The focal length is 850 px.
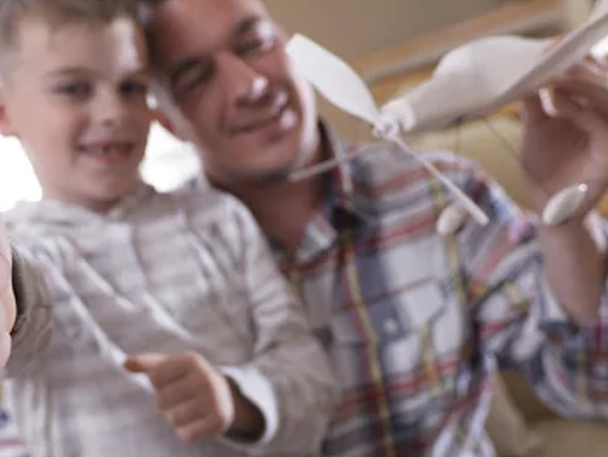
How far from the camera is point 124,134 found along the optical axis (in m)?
0.50

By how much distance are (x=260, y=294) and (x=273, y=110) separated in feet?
0.50

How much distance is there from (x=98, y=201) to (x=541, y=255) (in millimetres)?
361

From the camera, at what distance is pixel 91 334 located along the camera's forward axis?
489 mm

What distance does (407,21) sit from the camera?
8.36 feet

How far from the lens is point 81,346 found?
1.61ft

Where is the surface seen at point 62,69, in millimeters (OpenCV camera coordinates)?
(-140, -92, 483)

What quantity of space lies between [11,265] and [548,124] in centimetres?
34

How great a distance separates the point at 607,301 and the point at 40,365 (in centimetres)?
44

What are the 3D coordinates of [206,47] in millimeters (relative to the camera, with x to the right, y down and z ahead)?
(-69, -129, 595)

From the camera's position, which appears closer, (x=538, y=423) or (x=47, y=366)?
(x=47, y=366)

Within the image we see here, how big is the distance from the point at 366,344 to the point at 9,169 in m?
0.52

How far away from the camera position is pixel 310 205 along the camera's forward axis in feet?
2.50

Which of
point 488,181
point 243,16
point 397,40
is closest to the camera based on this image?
point 243,16

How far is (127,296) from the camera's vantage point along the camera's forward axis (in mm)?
514

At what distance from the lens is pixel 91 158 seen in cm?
51

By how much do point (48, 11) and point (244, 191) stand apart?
280 millimetres

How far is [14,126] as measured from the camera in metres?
0.52

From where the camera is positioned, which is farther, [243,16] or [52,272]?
[243,16]

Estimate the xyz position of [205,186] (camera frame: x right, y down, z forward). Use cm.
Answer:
(-9, -4, 75)

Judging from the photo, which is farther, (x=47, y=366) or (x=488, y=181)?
(x=488, y=181)

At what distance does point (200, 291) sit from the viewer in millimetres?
534

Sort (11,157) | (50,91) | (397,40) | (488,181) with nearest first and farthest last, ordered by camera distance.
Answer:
1. (50,91)
2. (488,181)
3. (11,157)
4. (397,40)
